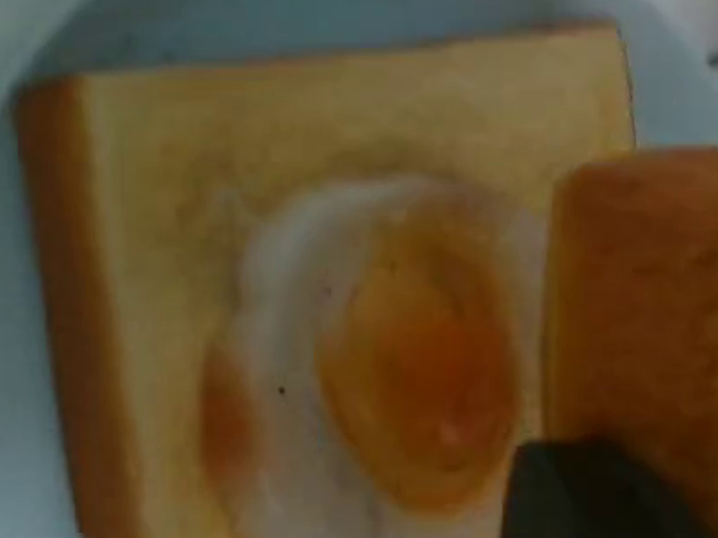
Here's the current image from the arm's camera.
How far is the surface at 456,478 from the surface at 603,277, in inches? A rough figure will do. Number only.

6

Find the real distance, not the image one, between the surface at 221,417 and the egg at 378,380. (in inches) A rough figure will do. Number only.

1

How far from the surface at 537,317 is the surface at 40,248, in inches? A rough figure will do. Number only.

3

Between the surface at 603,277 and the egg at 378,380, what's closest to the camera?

surface at 603,277

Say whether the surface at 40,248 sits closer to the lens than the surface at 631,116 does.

yes

